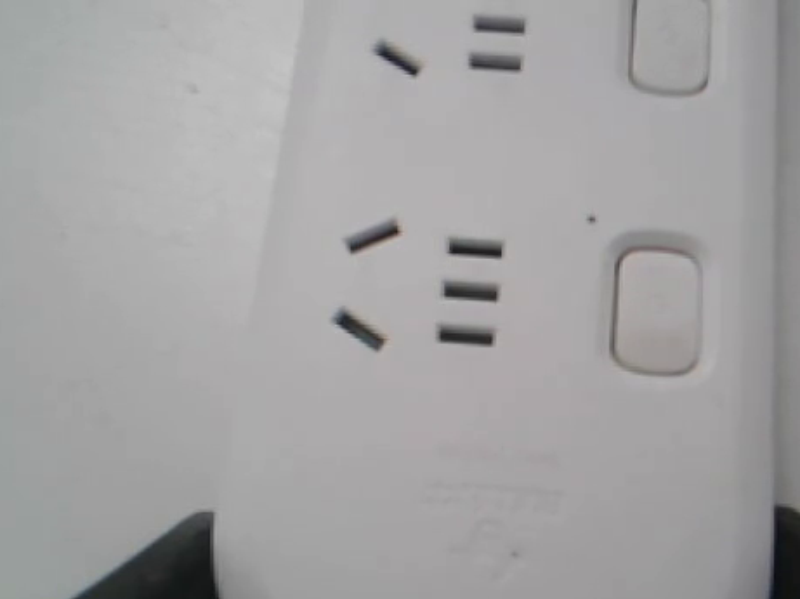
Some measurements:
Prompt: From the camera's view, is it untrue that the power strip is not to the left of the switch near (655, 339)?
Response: Yes.

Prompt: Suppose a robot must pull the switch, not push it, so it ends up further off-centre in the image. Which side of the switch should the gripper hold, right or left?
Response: Right.

